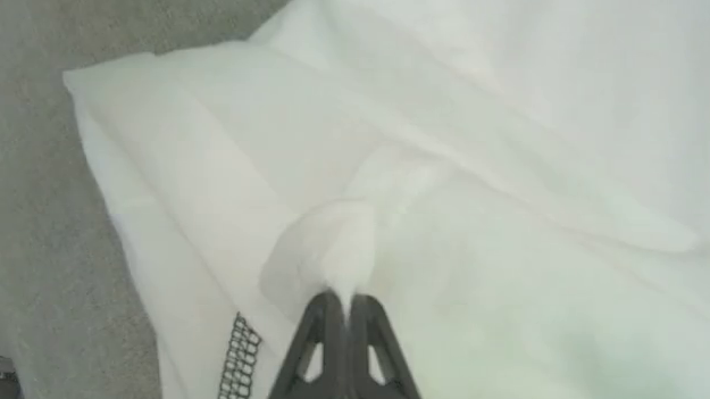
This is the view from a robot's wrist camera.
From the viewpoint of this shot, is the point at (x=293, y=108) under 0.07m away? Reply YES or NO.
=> NO
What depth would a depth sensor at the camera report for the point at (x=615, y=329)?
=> 0.115m
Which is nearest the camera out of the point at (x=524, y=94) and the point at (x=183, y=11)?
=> the point at (x=524, y=94)
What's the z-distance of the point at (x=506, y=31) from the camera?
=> 0.158m
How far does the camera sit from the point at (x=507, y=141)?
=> 0.139m
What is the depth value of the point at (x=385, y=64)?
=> 0.150m
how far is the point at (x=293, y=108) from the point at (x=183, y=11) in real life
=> 0.098m
